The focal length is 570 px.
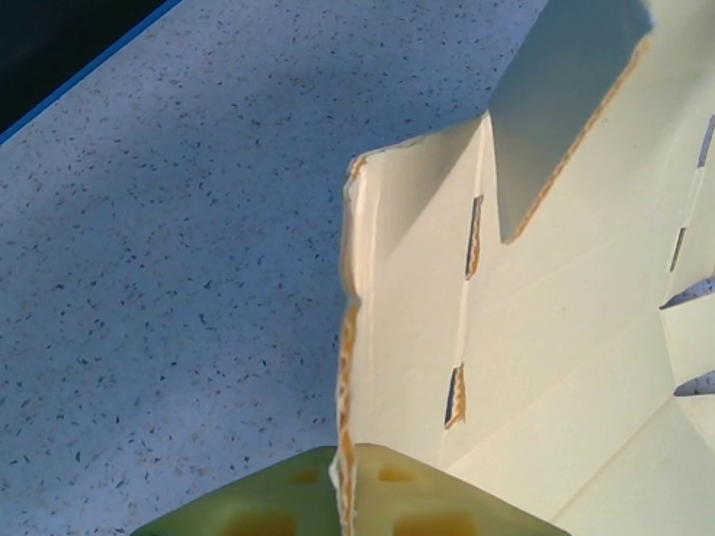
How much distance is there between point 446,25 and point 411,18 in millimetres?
23

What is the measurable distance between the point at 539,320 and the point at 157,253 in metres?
0.211

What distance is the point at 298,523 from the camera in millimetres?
69

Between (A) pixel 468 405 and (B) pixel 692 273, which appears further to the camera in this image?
(B) pixel 692 273

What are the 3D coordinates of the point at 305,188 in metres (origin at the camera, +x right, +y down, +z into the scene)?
(-0.029, -0.045, 0.318)

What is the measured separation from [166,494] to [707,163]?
0.878ft

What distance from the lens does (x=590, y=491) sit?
0.232 m

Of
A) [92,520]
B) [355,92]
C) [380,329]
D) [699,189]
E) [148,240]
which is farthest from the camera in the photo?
[355,92]

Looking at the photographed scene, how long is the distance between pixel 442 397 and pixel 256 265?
0.177 meters

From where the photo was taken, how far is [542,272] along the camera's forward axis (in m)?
0.164

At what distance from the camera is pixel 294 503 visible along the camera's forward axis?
0.233 ft

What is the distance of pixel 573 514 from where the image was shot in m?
0.227

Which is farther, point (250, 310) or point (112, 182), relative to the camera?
point (112, 182)

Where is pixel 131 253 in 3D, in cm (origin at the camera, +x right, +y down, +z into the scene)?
(-12.3, -0.8, 30.4)

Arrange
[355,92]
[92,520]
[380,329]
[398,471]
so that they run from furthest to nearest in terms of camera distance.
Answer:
[355,92] → [92,520] → [380,329] → [398,471]

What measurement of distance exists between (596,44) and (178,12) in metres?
0.358

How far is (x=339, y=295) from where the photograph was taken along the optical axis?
291 millimetres

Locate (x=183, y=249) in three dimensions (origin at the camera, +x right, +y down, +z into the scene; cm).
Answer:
(-9.4, -1.0, 30.4)

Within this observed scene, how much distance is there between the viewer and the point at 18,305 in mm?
294

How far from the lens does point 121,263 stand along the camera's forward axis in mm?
302

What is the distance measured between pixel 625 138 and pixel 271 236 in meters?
0.185

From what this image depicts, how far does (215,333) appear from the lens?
285mm

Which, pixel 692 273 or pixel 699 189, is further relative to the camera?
pixel 692 273
